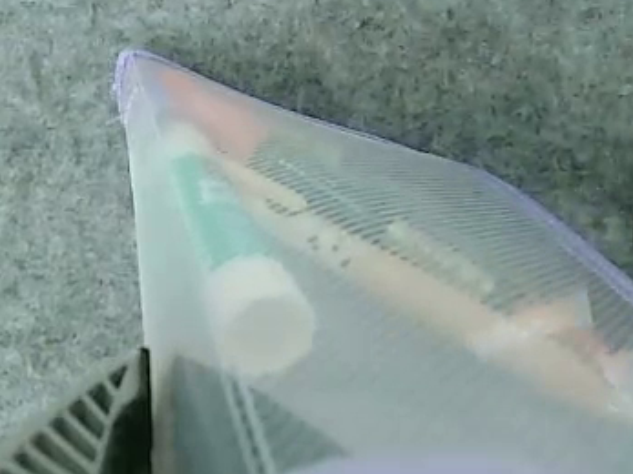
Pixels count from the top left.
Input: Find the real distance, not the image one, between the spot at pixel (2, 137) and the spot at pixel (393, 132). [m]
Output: approx 0.132 m
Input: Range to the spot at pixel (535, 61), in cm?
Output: Depth: 30.0 cm.
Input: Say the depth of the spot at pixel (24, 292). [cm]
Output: About 26.3 cm from the camera.
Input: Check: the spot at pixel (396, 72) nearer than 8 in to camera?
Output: no
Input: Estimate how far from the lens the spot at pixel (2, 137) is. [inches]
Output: Around 10.3 in.
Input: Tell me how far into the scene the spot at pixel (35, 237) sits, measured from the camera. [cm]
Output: Close to 26.4 cm.
